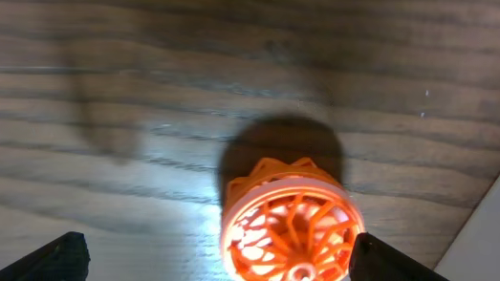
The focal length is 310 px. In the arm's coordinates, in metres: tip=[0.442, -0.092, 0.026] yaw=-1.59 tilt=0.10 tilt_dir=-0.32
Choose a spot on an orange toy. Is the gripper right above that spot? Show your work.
Orange toy: at (293, 226)
Spot straight below the gripper: (209, 192)
Error right in the picture ≈ 0.028 m
Error up in the picture ≈ 0.002 m
Picture right, in the arm's axes = (cos(yaw), sin(yaw)) = (cos(-1.59), sin(-1.59)) = (-0.019, -1.000)
Picture up, in the arm's axes = (-sin(yaw), cos(yaw)) = (1.000, -0.019)
Move = error right × picture right + error up × picture up = 0.028 × (-0.019, -1.000) + 0.002 × (1.000, -0.019) = (0.001, -0.028) m
New position = tip + move = (0.442, -0.092) + (0.001, -0.028) = (0.443, -0.120) m
Length of the move = √(0.001² + (-0.028)²) = 0.028 m
Lined up (within 0.02 m)? 0.028 ≥ 0.02, so no
